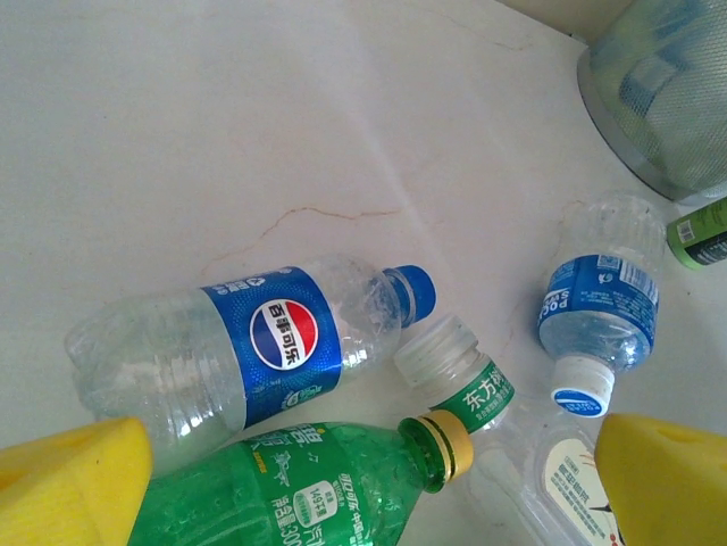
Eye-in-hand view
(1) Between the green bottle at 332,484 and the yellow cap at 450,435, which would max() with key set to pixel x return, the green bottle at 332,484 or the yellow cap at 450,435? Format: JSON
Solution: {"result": "the yellow cap"}
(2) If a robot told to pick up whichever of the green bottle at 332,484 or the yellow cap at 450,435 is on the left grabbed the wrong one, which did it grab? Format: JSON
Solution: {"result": "the yellow cap"}
